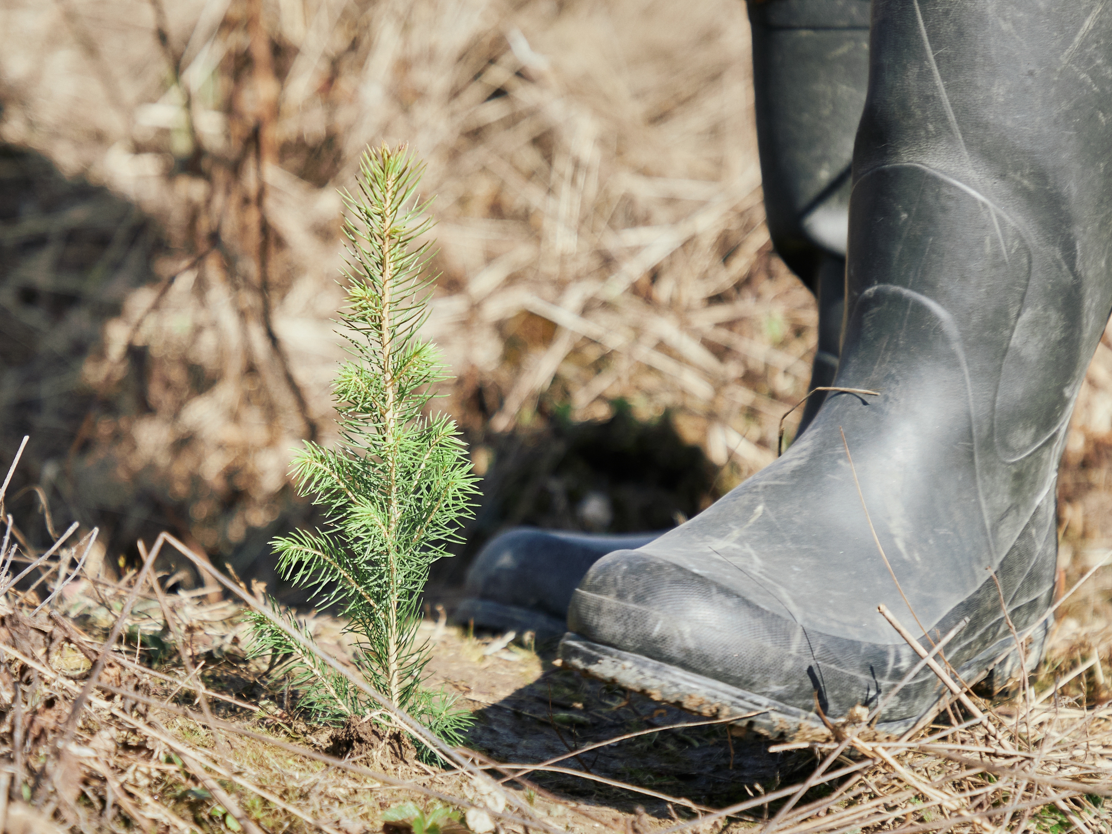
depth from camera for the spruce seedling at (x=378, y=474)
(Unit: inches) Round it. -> The camera is 26 in from the spruce seedling at (x=378, y=474).
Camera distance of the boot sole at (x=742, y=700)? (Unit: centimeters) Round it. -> The camera is 67 cm from the boot sole at (x=742, y=700).
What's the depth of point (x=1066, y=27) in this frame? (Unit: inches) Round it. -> Close to 28 in.
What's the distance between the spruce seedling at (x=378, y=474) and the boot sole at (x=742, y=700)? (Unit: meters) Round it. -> Somewhere around 0.20 m.
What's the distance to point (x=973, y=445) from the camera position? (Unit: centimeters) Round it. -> I'd estimate 75 cm.
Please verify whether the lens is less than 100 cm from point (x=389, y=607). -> yes
